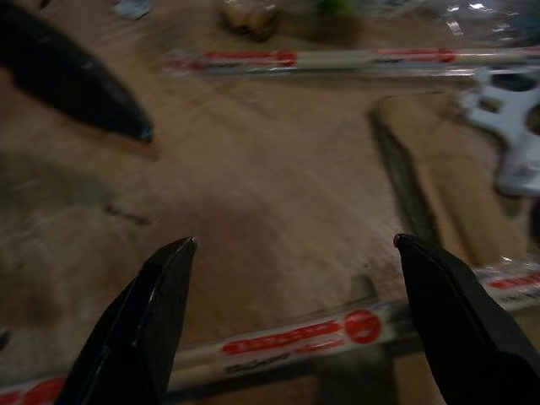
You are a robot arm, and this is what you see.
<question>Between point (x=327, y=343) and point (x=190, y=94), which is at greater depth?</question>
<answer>point (x=190, y=94)</answer>
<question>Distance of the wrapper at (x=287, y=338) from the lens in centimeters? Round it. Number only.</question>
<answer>10</answer>
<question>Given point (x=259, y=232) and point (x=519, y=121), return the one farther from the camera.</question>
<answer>point (x=519, y=121)</answer>
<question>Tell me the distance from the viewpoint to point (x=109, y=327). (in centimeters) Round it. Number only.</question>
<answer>7</answer>
